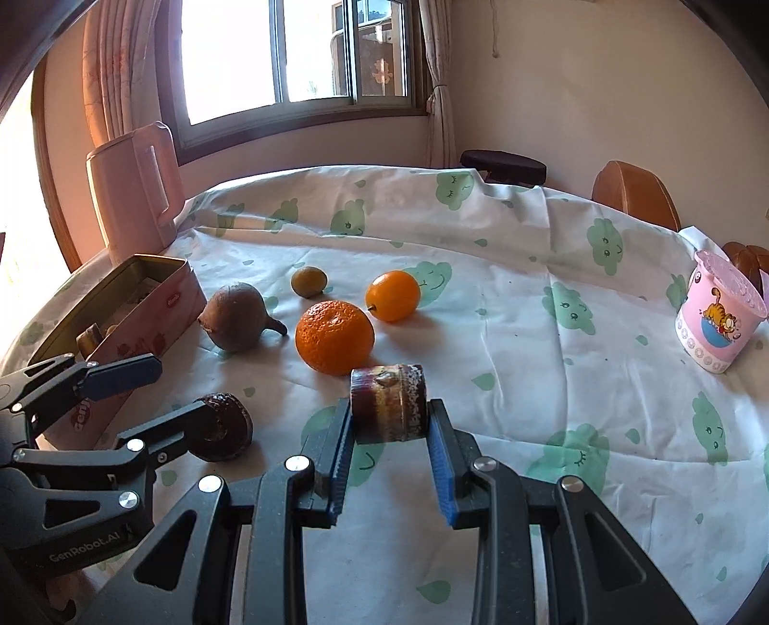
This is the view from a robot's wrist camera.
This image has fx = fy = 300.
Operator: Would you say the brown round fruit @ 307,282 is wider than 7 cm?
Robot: no
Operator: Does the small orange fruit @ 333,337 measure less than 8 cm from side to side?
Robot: yes
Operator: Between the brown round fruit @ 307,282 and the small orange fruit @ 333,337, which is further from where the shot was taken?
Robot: the brown round fruit
